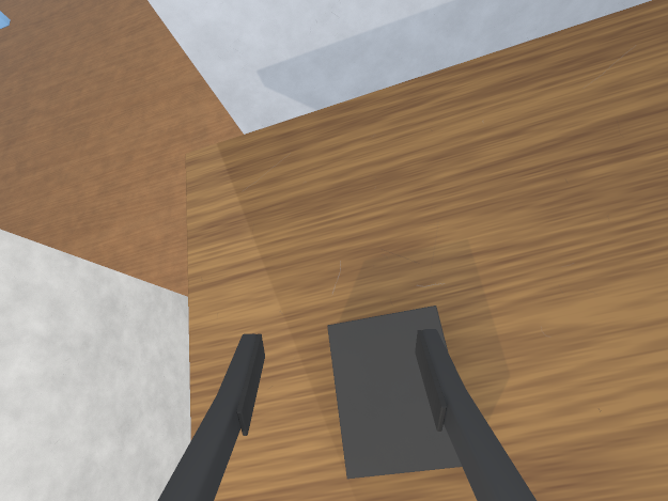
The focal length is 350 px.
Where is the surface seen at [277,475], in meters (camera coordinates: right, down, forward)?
(-0.045, 0.177, 0.271)

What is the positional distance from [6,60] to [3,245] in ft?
6.588

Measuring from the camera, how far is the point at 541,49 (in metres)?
0.351

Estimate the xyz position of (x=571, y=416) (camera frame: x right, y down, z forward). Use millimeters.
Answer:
(166, 116, 242)

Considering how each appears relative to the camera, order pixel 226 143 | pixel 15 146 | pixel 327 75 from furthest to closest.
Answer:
pixel 15 146
pixel 327 75
pixel 226 143

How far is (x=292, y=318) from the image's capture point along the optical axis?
0.313m

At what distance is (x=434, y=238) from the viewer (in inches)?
12.15

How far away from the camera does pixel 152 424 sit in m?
0.682

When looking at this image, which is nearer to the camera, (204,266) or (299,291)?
(299,291)

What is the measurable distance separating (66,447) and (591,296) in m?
0.695

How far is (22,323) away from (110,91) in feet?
4.481

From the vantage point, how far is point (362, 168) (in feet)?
1.153

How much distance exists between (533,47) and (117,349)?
784 mm

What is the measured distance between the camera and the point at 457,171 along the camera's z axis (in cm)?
32.6

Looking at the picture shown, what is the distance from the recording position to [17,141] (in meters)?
1.518

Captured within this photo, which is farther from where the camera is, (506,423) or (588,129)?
(588,129)

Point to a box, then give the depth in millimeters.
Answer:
[386, 396], 246 millimeters

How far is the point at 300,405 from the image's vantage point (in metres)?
0.286
